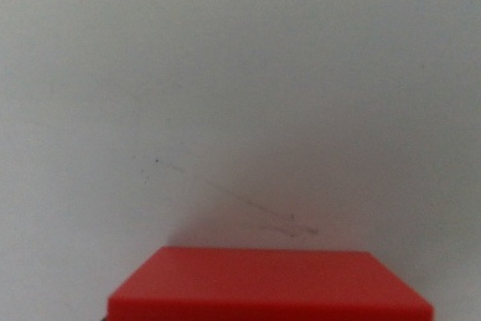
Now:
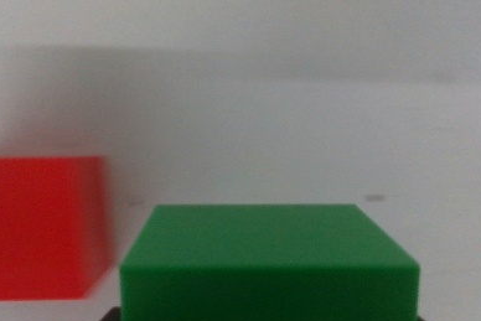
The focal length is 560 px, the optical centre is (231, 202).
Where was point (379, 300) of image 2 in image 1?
moved
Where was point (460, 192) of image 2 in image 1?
out of view
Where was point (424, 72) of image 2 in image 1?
out of view
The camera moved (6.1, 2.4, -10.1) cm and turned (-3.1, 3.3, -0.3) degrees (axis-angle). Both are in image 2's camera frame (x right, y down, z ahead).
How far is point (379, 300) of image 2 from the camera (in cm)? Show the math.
Match in image 1: it moved, so can't triangulate
Depth ≈ 10.9 cm
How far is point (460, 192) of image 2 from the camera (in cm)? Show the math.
Match in image 1: out of view, so can't triangulate
Depth ≈ 24.4 cm
